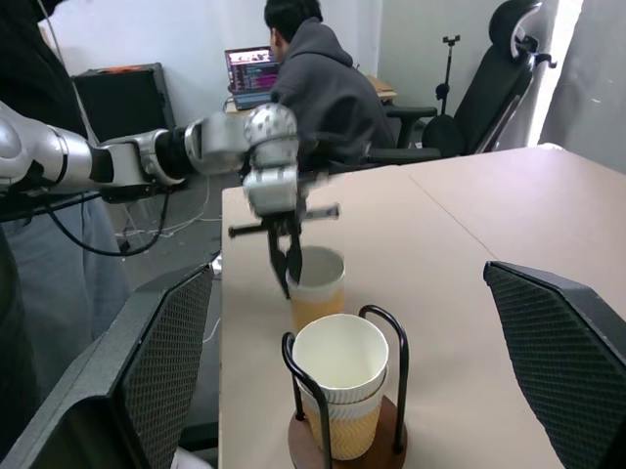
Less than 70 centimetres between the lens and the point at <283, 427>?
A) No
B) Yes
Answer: B)
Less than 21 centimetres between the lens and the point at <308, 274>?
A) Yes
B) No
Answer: B)
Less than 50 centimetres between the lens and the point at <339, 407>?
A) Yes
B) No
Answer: A)
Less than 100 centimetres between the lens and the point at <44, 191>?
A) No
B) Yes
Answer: B)
